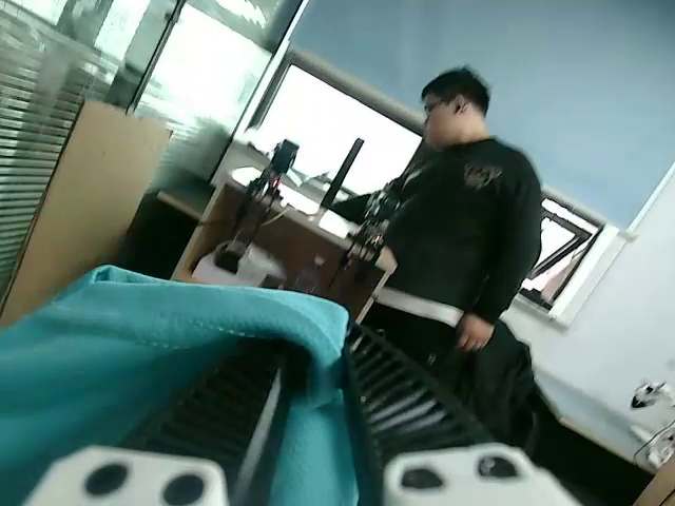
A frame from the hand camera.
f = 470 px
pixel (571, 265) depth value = 256 cm
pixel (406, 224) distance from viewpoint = 151 cm
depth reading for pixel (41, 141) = 131 cm
